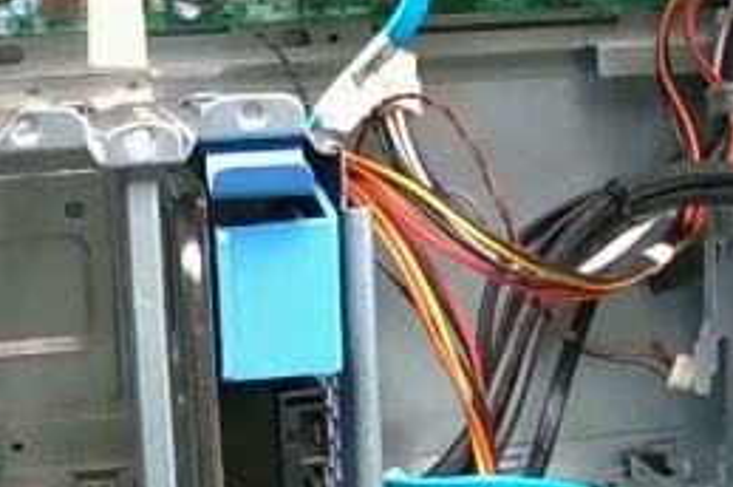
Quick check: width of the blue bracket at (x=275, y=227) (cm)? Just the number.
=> 2.2
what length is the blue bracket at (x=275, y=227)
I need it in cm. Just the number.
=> 4.0
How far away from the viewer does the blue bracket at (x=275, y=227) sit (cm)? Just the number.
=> 18.6
